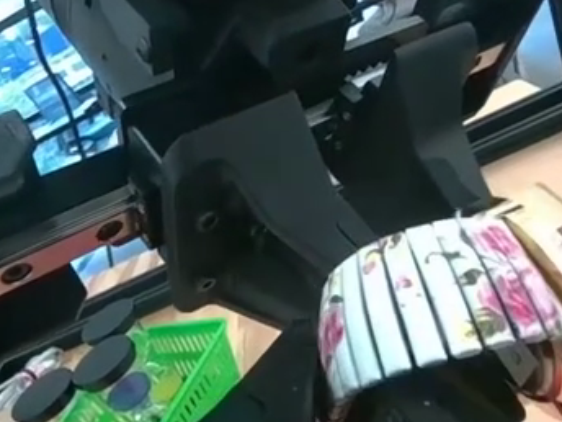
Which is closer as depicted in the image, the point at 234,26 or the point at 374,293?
the point at 374,293

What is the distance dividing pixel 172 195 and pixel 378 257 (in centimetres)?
4.1

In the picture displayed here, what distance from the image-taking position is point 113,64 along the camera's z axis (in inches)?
5.23

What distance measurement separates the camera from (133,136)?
0.108 m

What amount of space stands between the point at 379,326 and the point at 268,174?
0.039 meters

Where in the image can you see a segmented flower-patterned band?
[450,298]

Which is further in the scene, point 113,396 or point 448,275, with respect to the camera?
point 113,396

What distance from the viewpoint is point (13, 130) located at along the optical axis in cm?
9.8

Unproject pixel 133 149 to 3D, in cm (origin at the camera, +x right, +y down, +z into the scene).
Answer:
(-3.1, -1.3, 11.0)

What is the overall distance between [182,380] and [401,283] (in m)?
0.331

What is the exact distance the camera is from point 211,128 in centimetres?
10.0

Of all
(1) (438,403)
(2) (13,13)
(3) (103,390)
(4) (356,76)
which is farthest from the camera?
(2) (13,13)

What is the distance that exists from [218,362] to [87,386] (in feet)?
0.321

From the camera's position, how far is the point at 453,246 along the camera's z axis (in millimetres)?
85

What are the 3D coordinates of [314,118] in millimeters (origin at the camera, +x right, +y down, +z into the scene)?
(9, -24, 139)

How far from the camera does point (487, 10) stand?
15.5 centimetres

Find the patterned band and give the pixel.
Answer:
(352, 359)

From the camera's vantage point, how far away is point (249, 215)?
118mm

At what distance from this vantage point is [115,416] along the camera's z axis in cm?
35.8
